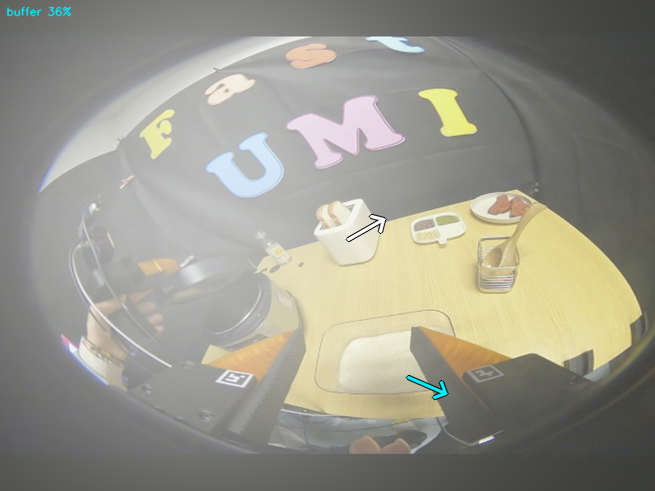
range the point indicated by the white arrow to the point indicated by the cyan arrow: 82 centimeters
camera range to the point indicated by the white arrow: 84 centimeters
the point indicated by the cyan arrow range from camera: 6 centimeters
